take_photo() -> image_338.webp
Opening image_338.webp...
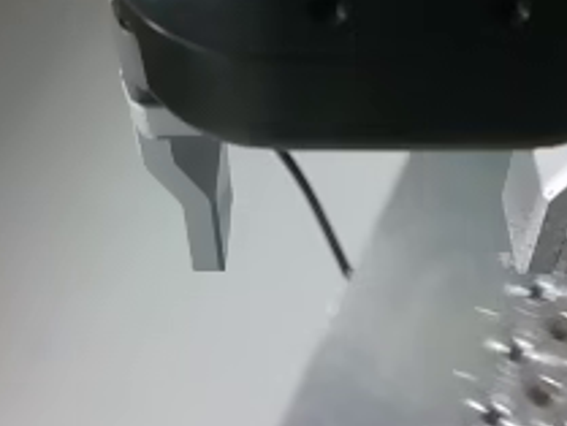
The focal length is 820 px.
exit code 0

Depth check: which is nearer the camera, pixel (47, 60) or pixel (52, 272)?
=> Pixel (52, 272)
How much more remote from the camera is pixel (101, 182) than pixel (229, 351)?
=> 0.359 metres
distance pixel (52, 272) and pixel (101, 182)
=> 0.193 metres
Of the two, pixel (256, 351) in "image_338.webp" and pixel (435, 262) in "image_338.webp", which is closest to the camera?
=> Pixel (435, 262) in "image_338.webp"
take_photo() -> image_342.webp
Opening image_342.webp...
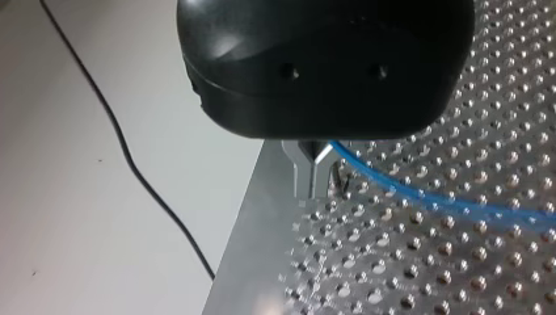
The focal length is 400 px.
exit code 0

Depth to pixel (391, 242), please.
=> 0.273 metres
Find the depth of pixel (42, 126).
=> 1.568 metres
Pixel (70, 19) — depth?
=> 1.803 metres
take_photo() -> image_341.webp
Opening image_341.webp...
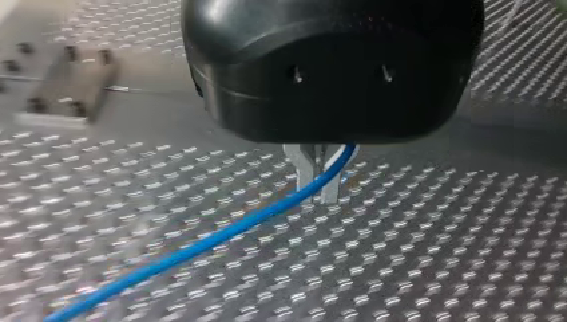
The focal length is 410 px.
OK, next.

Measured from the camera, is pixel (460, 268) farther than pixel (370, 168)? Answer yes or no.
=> No
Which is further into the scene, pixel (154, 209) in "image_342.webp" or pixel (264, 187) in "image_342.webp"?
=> Pixel (154, 209) in "image_342.webp"
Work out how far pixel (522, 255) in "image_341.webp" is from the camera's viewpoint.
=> 0.296 metres
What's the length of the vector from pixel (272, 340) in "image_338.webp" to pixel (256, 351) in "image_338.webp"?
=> 0.027 metres
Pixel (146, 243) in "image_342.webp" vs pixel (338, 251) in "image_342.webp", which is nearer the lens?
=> Pixel (338, 251) in "image_342.webp"
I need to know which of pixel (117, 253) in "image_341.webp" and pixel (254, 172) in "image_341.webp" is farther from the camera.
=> Pixel (254, 172) in "image_341.webp"
